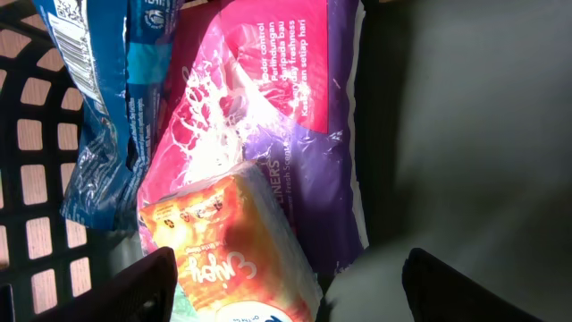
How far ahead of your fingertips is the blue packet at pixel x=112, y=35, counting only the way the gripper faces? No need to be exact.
About 5 centimetres
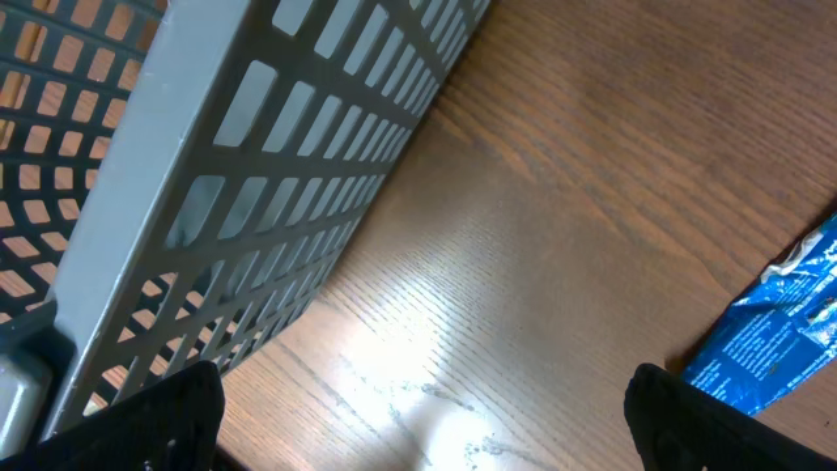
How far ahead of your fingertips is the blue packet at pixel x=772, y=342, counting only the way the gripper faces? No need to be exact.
About 15 centimetres
